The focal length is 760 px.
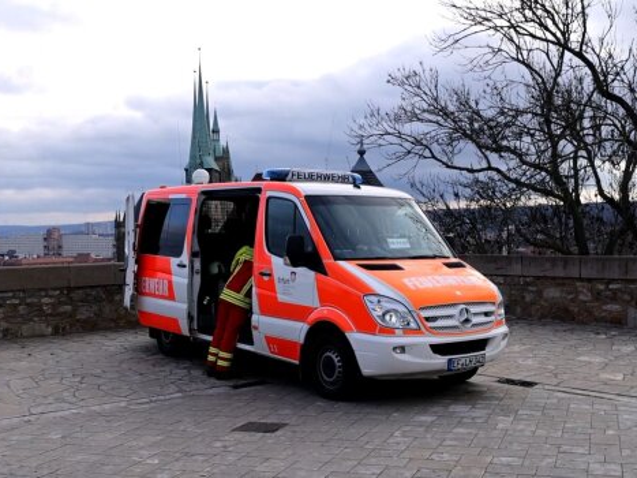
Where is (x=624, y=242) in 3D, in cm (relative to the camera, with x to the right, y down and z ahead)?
(594, 7, 1460)

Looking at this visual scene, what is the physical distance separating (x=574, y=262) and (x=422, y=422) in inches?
252

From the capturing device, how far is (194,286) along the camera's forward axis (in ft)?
28.6

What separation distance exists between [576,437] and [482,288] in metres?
1.83

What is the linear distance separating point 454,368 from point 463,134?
8802mm

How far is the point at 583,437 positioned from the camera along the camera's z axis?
547 cm

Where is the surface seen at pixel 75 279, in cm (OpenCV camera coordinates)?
(-366, 61, 1172)

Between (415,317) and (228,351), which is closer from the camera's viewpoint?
(415,317)

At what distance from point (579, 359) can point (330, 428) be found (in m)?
3.97

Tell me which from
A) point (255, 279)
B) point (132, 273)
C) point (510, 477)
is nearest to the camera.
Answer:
point (510, 477)

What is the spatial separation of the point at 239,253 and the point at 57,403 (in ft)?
7.36

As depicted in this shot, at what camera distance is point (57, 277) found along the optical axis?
37.9 ft

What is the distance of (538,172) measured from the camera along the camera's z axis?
46.2ft

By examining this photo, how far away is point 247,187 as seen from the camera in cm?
814

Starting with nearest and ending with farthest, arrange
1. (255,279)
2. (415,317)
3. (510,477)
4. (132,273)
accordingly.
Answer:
(510,477)
(415,317)
(255,279)
(132,273)

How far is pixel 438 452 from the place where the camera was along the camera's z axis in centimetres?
520

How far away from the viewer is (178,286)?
891 centimetres

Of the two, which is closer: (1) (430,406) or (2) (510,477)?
(2) (510,477)

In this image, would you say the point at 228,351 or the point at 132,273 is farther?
the point at 132,273

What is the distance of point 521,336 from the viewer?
10.6 m

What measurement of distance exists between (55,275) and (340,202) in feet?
18.8

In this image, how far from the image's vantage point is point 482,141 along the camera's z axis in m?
14.4

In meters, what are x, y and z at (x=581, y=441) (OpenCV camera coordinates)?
(1.87, 1.44, 5.36)
